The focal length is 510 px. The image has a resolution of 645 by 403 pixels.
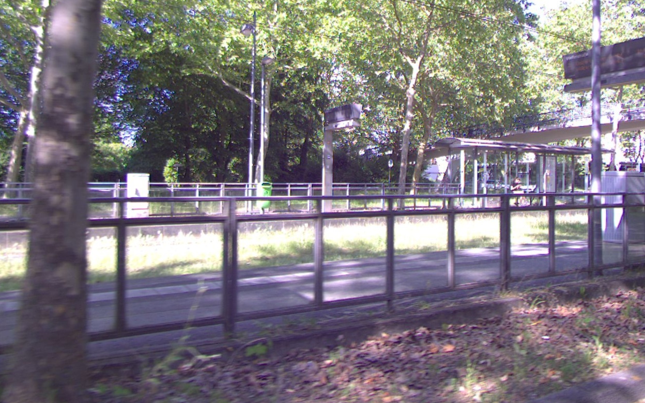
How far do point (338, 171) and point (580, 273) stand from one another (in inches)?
1869

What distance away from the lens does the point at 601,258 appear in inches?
239

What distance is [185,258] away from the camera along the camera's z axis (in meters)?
8.48

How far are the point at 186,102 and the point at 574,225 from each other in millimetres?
30355

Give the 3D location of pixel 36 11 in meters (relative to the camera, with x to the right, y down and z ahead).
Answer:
(-1.41, -0.91, 2.52)

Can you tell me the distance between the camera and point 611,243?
635cm

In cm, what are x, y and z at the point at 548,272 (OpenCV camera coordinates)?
(259, 78, 580)

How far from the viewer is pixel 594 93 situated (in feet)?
19.6

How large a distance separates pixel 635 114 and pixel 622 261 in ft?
108

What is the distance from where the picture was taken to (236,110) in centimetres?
3584

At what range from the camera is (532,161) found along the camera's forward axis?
22.9m

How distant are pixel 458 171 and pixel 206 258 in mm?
13503

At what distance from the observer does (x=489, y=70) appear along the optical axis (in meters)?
29.0

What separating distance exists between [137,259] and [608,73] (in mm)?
7991

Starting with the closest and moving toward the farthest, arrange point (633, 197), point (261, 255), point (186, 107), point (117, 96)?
point (633, 197)
point (261, 255)
point (117, 96)
point (186, 107)

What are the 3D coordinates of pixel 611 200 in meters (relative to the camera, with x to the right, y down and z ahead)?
(3.44, -0.01, 5.94)

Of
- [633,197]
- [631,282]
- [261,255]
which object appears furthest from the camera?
[261,255]

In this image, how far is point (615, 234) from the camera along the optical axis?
6278mm

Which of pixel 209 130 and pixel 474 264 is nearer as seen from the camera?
pixel 474 264

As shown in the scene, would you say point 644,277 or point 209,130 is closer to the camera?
point 644,277

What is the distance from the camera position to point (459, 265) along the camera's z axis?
6221mm

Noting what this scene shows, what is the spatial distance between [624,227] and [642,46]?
302 centimetres

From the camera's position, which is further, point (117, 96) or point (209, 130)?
point (209, 130)
